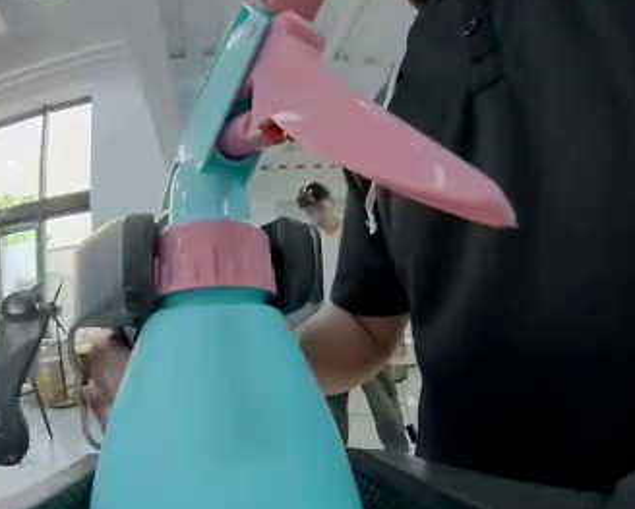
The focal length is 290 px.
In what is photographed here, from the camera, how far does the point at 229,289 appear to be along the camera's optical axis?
0.084 meters

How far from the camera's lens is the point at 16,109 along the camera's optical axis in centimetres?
295.7

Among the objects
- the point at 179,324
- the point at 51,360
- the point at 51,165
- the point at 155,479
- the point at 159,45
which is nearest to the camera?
the point at 155,479

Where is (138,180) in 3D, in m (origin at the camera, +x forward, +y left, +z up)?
(3.266, 2.193, 1.037)

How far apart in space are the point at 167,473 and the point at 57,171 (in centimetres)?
503.6

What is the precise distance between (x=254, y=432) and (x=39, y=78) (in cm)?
547.3

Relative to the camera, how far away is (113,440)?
0.056 metres

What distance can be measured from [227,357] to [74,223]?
15.033ft

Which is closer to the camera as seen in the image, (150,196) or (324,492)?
(324,492)

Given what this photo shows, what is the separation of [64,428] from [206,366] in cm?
279.3

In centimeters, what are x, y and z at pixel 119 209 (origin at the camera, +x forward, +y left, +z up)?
(313.9, 242.4, 66.7)

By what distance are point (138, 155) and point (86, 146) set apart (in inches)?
42.70

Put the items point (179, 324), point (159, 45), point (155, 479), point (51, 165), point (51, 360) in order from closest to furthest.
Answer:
point (155, 479), point (179, 324), point (159, 45), point (51, 360), point (51, 165)

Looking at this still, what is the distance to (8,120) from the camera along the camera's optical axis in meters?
3.009

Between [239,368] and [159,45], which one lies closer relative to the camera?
[239,368]

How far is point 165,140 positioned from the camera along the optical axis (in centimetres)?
229.1

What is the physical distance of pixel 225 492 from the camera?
0.053 m

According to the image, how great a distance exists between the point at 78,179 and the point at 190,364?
4755mm

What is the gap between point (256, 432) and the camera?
6.4cm

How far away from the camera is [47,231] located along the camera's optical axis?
3.053 meters

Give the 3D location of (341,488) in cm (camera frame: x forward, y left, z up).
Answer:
(6.7, -1.1, -6.4)

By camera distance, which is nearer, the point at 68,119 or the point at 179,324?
the point at 179,324

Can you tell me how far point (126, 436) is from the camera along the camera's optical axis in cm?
5.6
